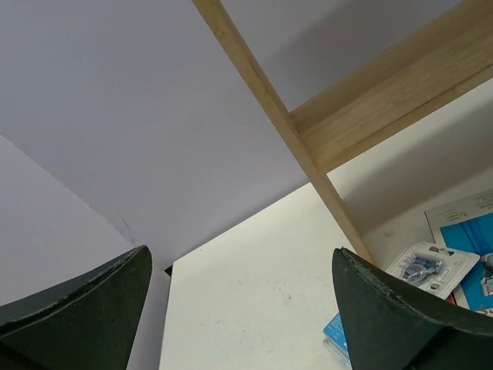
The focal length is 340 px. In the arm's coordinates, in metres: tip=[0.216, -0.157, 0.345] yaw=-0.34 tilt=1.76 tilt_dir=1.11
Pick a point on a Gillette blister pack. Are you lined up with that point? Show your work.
Gillette blister pack: pixel (489, 224)
Spot straight below the gripper: below the picture
Gap right in the picture ≈ 0.165 m
Gap up in the picture ≈ 0.227 m
Picture right, in the arm's axes = (cos(yaw), sin(yaw)) = (cos(-0.34), sin(-0.34)) = (0.943, -0.333)
Picture up, in the arm's axes = (-sin(yaw), cos(yaw)) = (0.333, 0.943)
Move = gap right × picture right + gap up × picture up = 0.165 × (0.943, -0.333) + 0.227 × (0.333, 0.943) = (0.231, 0.159) m
New position = tip + move = (0.216, -0.157) + (0.231, 0.159) = (0.447, 0.002) m
Distance to move = √(0.231² + 0.159²) = 0.280 m
Lined up (within 0.02 m)? 0.280 ≥ 0.02, so no
